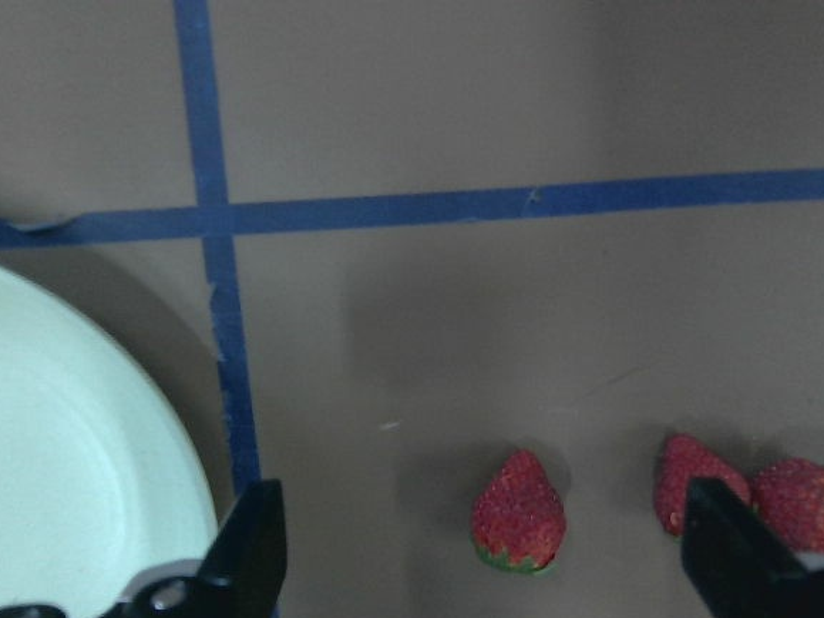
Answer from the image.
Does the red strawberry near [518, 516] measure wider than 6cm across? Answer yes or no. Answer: No.
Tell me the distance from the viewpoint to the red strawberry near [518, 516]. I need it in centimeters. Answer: 21.0
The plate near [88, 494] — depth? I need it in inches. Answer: 8.7
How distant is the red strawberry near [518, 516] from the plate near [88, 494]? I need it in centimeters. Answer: 14.2
